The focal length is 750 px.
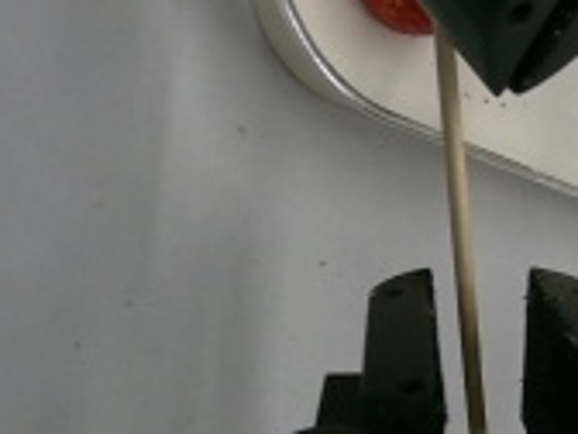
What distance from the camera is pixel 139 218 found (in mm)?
130

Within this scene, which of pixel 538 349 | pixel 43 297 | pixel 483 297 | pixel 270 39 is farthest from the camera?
pixel 483 297

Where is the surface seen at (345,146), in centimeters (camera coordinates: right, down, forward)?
(1.2, -1.4, 15.5)

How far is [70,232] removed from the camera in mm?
124

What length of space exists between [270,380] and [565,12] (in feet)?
0.290

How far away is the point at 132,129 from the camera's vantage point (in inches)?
5.15

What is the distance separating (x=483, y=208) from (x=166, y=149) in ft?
0.261

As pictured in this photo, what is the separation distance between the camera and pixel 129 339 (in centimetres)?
12.7

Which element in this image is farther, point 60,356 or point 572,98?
point 572,98

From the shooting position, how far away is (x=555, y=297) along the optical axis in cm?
8.1

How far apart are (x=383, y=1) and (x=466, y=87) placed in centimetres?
3.4

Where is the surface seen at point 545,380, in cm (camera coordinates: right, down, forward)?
(2.9, 1.9, 8.1)

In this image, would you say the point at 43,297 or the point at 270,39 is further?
the point at 270,39

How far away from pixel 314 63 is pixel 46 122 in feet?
0.142

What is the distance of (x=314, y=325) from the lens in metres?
0.147

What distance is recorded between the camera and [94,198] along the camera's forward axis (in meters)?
0.127

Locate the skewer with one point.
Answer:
(462, 218)

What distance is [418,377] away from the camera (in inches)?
2.71
